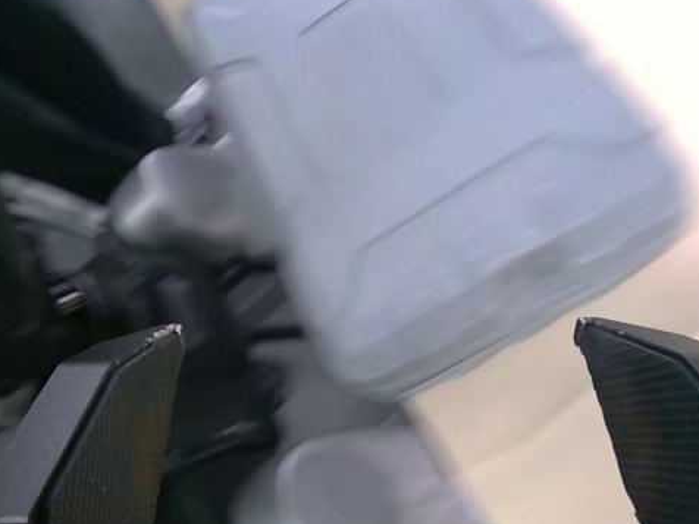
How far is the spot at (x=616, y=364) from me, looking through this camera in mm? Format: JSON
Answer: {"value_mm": 91}
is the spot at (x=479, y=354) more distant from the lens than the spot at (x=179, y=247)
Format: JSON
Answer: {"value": false}
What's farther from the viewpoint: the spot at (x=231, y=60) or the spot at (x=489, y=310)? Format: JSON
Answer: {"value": "spot at (x=231, y=60)"}
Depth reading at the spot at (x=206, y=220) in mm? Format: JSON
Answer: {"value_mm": 427}
